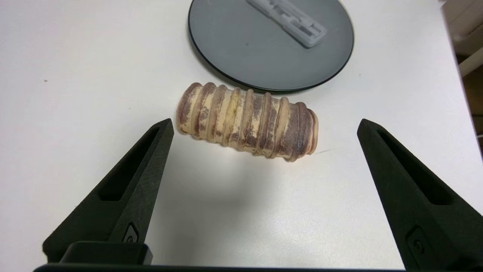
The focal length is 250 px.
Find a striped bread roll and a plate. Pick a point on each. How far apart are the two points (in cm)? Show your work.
Striped bread roll: at (247, 120), depth ≈ 24.9 cm
Plate: at (245, 49), depth ≈ 32.8 cm
Offset across the image ≈ 10.1 cm
Depth offset = 32.8 - 24.9 = 7.9 cm
Straight-line distance = sqrt(offset across the image^2 + depth offset^2) = sqrt(10.1^2 + 7.9^2) = 12.8 cm
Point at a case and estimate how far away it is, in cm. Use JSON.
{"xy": [287, 20], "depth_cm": 34.0}
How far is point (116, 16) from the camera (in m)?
0.341
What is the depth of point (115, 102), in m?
0.287
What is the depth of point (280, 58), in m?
0.328
